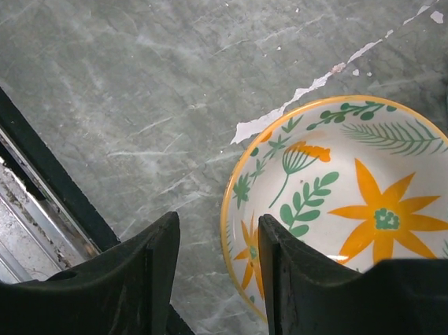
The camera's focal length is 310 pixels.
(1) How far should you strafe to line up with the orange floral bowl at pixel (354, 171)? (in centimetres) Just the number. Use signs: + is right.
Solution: +7.8
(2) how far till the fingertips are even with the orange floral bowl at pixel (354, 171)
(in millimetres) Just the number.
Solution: 40
